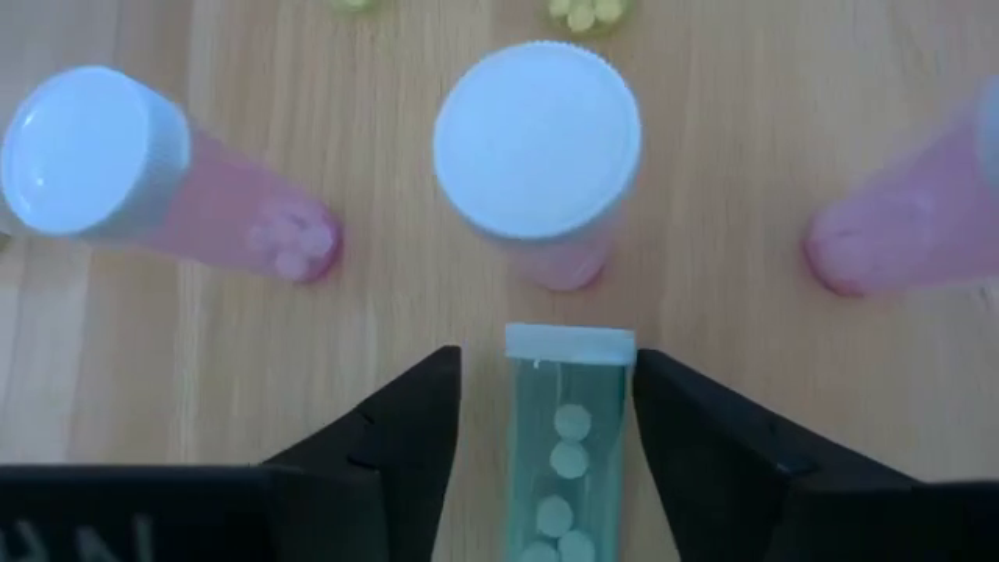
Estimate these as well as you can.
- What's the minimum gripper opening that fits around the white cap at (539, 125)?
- Around 0.026 m.
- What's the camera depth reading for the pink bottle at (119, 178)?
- Around 0.073 m.
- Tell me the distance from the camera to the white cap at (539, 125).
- Around 0.063 m.
